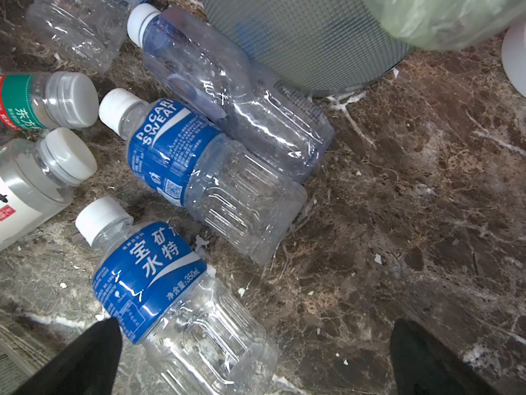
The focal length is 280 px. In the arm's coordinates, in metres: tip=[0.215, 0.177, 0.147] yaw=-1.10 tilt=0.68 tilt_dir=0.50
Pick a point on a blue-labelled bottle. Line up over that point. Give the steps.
Blue-labelled bottle: at (211, 350)
Spot straight below the gripper: (254, 280)
Offset right in the image ≈ -0.026 m
Offset up in the image ≈ -0.031 m
Image right, in the arm's axes = (cos(yaw), sin(yaw)) = (cos(-1.10), sin(-1.10)) = (0.454, -0.891)
Image up, in the arm's axes = (-sin(yaw), cos(yaw)) = (0.891, 0.454)
Move = offset right × image right + offset up × image up = -0.026 × (0.454, -0.891) + (-0.031) × (0.891, 0.454) = (-0.039, 0.009) m
Goal = tip + move = (0.215, 0.177) + (-0.039, 0.009) = (0.176, 0.186) m
Length of the move = √((-0.039)² + 0.009²) = 0.040 m
Lined up already (within 0.02 m)? 0.040 ≥ 0.02, so no
